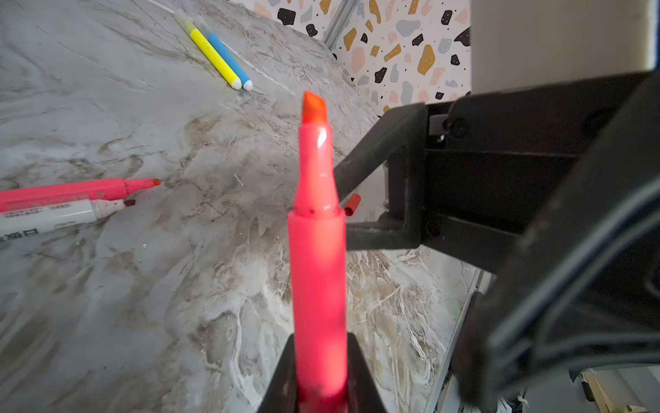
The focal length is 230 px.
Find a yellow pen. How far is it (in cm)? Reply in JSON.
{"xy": [210, 53], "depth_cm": 33.4}
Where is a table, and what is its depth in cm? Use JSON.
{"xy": [143, 286], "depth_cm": 16.8}
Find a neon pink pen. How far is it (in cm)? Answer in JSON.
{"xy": [316, 250], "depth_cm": 5.6}
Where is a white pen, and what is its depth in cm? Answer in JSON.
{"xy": [53, 214], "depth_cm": 14.7}
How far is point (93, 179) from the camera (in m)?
0.182
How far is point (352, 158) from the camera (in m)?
0.092
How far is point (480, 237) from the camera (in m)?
0.102
